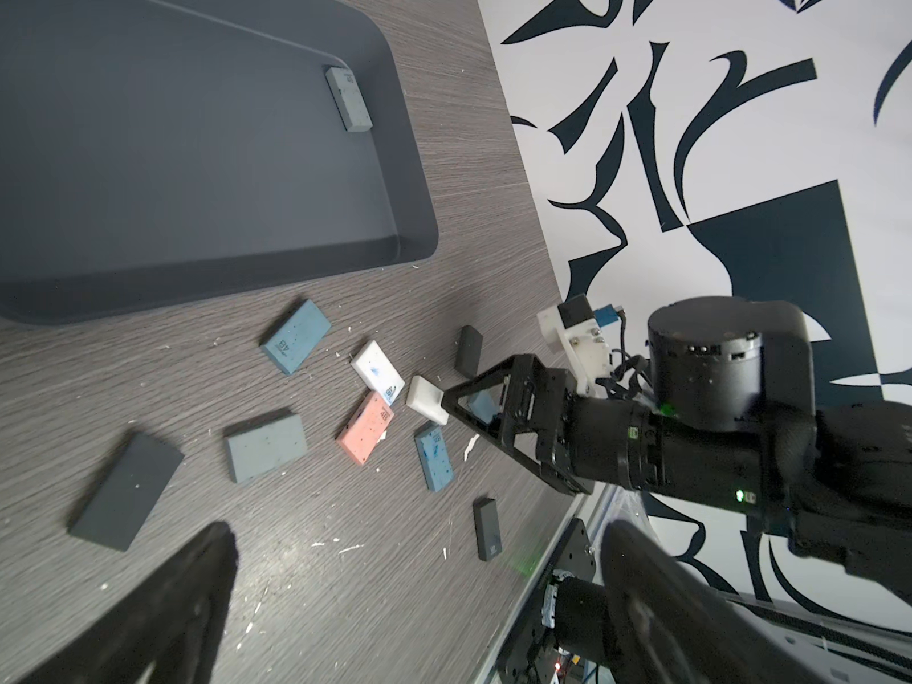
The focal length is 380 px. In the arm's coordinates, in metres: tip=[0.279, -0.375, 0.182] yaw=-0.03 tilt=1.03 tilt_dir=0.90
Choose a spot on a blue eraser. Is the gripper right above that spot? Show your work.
Blue eraser: at (300, 333)
Spot straight below the gripper: (198, 496)
Offset right in the image ~ 0.046 m
Offset up in the image ~ 0.092 m
Image right, in the arm's axes = (cos(yaw), sin(yaw)) = (cos(-0.03), sin(-0.03)) = (1.000, -0.030)
Image up, in the arm's axes = (-sin(yaw), cos(yaw)) = (0.030, 1.000)
Move = offset right * image right + offset up * image up = 0.046 * (1.000, -0.030) + 0.092 * (0.030, 1.000) = (0.049, 0.091) m
Target = tip + move = (0.279, -0.375) + (0.049, 0.091) = (0.328, -0.284) m
Length of the move = sqrt(0.049**2 + 0.091**2) = 0.103 m
Lined up (within 0.02 m)? 0.103 >= 0.02, so no
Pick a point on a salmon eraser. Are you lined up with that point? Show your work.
Salmon eraser: at (361, 435)
Spot straight below the gripper: (198, 496)
Offset right in the image ~ 0.101 m
Offset up in the image ~ 0.032 m
Image right, in the arm's axes = (cos(yaw), sin(yaw)) = (cos(-0.03), sin(-0.03)) = (1.000, -0.030)
Image up, in the arm's axes = (-sin(yaw), cos(yaw)) = (0.030, 1.000)
Move = offset right * image right + offset up * image up = 0.101 * (1.000, -0.030) + 0.032 * (0.030, 1.000) = (0.102, 0.029) m
Target = tip + move = (0.279, -0.375) + (0.102, 0.029) = (0.381, -0.346) m
Length of the move = sqrt(0.102**2 + 0.029**2) = 0.106 m
Lined up (within 0.02 m)? 0.106 >= 0.02, so no
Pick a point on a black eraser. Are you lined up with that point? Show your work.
Black eraser: at (487, 523)
Spot straight below the gripper: (198, 496)
Offset right in the image ~ 0.255 m
Offset up in the image ~ -0.040 m
Image right, in the arm's axes = (cos(yaw), sin(yaw)) = (cos(-0.03), sin(-0.03)) = (1.000, -0.030)
Image up, in the arm's axes = (-sin(yaw), cos(yaw)) = (0.030, 1.000)
Move = offset right * image right + offset up * image up = 0.255 * (1.000, -0.030) + (-0.040) * (0.030, 1.000) = (0.254, -0.048) m
Target = tip + move = (0.279, -0.375) + (0.254, -0.048) = (0.533, -0.423) m
Length of the move = sqrt(0.254**2 + (-0.048)**2) = 0.258 m
Lined up (within 0.02 m)? 0.258 >= 0.02, so no
